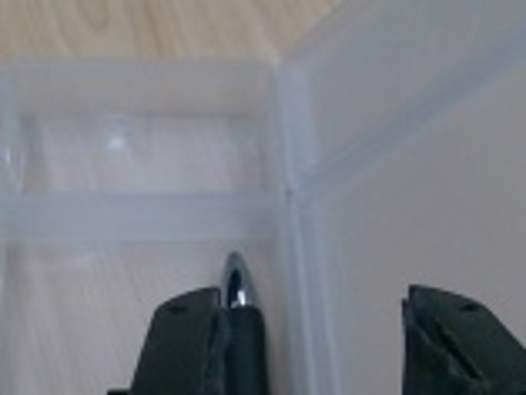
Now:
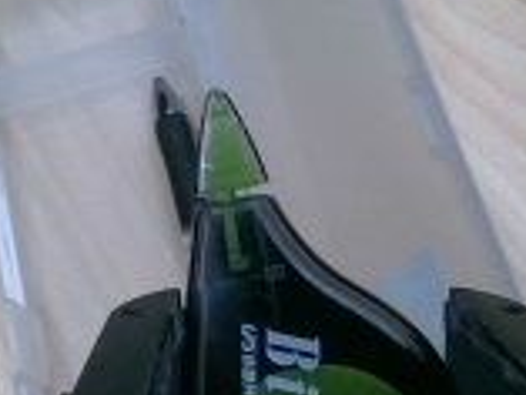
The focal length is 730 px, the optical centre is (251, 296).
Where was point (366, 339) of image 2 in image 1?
moved
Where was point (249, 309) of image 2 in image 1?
moved
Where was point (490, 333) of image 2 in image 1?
on the gripper
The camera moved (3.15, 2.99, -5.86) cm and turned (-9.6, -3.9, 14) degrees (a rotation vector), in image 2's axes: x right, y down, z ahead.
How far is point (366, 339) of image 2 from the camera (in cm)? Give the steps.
In image 1: it moved, so can't triangulate
Estimated depth: about 9.3 cm
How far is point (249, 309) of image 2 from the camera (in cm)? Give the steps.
In image 1: it moved, so can't triangulate
Estimated depth: about 9.3 cm
